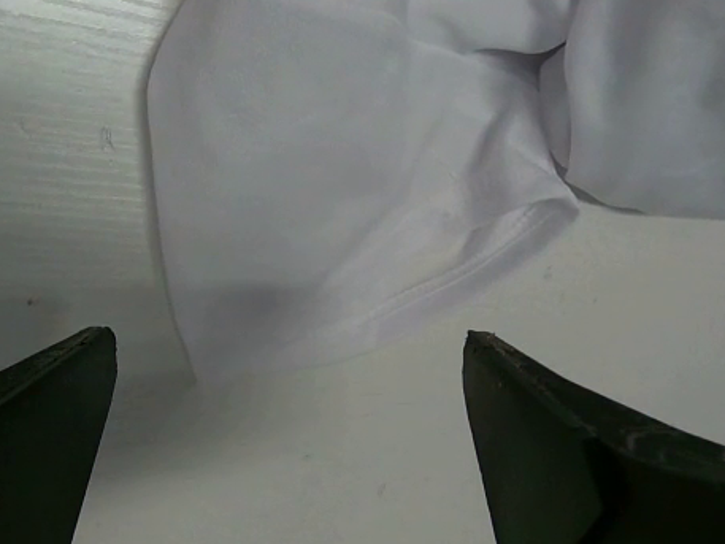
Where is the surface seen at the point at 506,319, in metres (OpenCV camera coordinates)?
(0.064, 0.021, 0.284)

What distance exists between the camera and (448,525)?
0.311 metres

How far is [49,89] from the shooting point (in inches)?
6.20

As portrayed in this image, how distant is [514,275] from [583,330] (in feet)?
0.214

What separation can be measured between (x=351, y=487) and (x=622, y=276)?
169 millimetres

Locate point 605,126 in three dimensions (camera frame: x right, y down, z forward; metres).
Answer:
(0.084, -0.051, 0.223)

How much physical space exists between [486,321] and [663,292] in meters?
0.126

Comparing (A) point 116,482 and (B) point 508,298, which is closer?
(A) point 116,482

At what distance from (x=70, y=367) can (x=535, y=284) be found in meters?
0.216

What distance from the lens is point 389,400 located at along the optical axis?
0.262m

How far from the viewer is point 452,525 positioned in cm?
31.3

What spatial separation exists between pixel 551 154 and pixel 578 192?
0.042 meters

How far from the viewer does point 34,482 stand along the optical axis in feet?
0.337

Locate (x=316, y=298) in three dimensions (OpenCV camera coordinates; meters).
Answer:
(-0.017, 0.010, 0.225)

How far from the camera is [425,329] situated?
0.259m

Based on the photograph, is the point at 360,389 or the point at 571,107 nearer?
the point at 571,107

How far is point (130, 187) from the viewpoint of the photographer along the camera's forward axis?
0.581ft

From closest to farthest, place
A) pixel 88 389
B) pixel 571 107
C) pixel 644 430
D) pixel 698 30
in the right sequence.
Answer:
pixel 644 430 < pixel 88 389 < pixel 698 30 < pixel 571 107

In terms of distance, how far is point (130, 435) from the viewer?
20.2 centimetres

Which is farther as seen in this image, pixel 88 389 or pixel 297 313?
pixel 297 313

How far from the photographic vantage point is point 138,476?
0.209 m

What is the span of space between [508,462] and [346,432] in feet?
0.474

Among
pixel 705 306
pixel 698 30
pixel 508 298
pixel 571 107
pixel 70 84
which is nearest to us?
pixel 70 84
